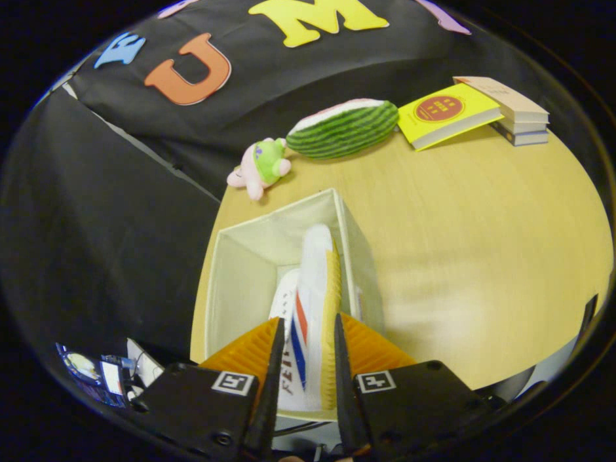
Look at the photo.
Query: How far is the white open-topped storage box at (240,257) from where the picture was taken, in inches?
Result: 14 inches
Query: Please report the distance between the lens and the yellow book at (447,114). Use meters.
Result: 0.33 meters
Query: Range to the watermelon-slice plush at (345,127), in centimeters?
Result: 42 centimeters
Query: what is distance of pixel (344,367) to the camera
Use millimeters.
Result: 79 millimeters
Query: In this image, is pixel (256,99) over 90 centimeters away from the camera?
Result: no
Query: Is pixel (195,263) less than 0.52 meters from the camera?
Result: no
